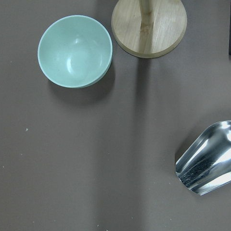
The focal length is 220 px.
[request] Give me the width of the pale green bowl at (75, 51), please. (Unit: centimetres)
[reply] 13.4
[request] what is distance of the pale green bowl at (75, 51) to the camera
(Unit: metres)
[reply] 0.442
